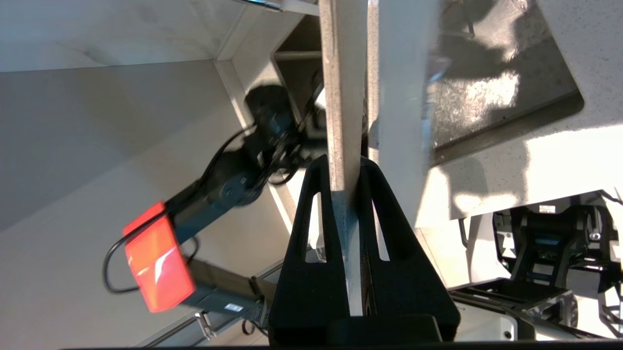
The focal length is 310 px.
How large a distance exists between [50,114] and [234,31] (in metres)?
0.497

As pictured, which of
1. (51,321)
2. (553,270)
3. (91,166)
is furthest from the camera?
(553,270)

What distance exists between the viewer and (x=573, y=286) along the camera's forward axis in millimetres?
1029

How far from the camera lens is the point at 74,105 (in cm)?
67.8

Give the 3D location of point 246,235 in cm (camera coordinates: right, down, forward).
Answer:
(-17.1, 15.7, 83.2)

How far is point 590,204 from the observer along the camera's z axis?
963 mm

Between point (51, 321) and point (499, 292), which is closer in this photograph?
point (51, 321)

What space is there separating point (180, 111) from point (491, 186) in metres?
0.749

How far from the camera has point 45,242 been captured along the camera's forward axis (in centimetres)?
57.8

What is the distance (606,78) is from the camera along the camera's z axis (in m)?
0.365

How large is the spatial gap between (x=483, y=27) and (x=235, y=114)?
670 mm

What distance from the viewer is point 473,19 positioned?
65.8 centimetres

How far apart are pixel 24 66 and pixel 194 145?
36.6 centimetres

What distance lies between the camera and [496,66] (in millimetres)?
628

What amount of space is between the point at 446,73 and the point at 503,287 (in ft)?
1.876

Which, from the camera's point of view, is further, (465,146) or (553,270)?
(553,270)

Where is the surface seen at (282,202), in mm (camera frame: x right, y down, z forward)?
(-81, 76, 888)

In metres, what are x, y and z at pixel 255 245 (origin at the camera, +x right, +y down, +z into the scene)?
(-0.147, 0.186, 0.840)

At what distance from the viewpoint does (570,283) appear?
1.036m

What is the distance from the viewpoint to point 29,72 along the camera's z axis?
2.115ft

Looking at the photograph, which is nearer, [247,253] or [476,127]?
[476,127]

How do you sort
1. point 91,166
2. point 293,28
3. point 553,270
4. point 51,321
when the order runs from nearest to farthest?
point 51,321 < point 91,166 < point 293,28 < point 553,270

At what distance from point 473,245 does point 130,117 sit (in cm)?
128.0
